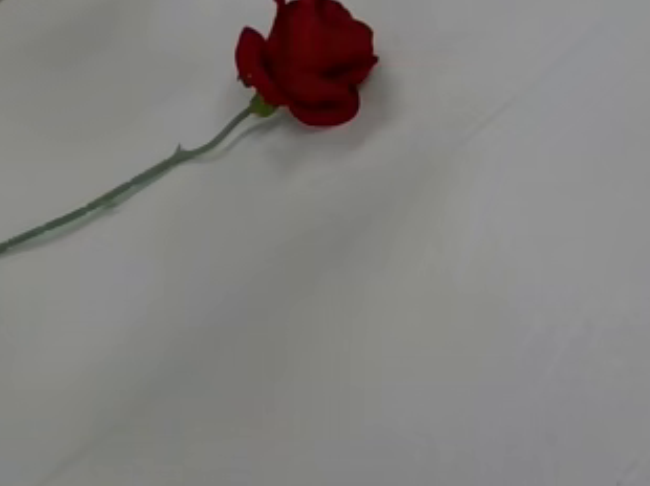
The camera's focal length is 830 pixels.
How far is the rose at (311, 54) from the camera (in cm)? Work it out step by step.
Real size ≈ 7.3 cm
Edge pixels: (267, 104), (349, 13)
Size in pixels = √((349 - 267)² + (104 - 13)²) = 122 px
Depth = focal length × real size / size in pixels = 830 × 7.3 / 122 = 49.7 cm
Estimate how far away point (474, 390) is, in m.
0.39
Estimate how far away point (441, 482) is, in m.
0.37
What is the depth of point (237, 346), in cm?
45.0
